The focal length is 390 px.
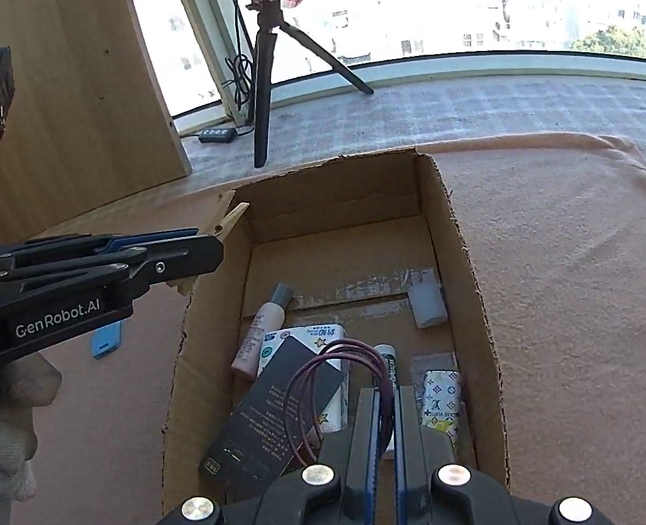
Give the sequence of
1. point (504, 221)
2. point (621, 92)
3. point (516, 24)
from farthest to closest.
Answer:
point (516, 24), point (621, 92), point (504, 221)

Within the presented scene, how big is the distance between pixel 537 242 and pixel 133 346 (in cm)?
36.1

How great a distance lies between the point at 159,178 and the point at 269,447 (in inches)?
16.92

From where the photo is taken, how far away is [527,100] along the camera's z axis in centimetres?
41.6

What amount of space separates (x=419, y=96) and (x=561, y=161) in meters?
0.221

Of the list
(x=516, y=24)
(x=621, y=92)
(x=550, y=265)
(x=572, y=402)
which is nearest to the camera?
(x=572, y=402)

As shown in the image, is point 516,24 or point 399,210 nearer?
point 399,210

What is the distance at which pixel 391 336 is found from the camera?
25.2 centimetres

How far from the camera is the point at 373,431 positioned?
93 millimetres

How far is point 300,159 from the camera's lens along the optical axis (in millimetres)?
436

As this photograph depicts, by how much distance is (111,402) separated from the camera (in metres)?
0.290

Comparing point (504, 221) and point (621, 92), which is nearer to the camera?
point (504, 221)

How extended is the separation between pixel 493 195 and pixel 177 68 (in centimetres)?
51.8

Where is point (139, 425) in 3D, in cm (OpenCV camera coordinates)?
(-15.2, 12.5, 26.7)

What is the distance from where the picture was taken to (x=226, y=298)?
284 mm

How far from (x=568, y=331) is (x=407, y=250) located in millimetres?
135

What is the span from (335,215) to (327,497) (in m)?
0.269

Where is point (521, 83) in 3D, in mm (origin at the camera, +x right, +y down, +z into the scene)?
(263, -257, 446)

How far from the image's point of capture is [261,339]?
0.256 meters

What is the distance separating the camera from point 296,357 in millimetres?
225

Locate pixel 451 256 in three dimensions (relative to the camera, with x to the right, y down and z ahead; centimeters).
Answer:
(8.0, -0.4, 23.3)

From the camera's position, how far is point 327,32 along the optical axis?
1.637 feet

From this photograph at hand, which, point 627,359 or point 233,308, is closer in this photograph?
point 627,359
